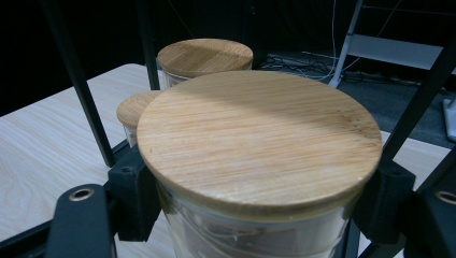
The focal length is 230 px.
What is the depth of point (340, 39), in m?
1.79
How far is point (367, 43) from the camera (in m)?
1.59
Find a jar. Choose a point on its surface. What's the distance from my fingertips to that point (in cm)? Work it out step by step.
Where the fingertips would meet: at (246, 142), depth ≈ 11.2 cm
Jar: at (253, 214), depth ≈ 5.1 cm
Forward = object depth - fingertip depth = 5.1 - 11.2 = -6.1 cm
Right of the fingertips ≈ -0.3 cm
Down from the fingertips ≈ 1.2 cm
Distance = √(forward² + right² + down²) = √((-6.1)² + (-0.3)² + 1.2²) = 6.2 cm
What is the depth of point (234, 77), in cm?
9.9
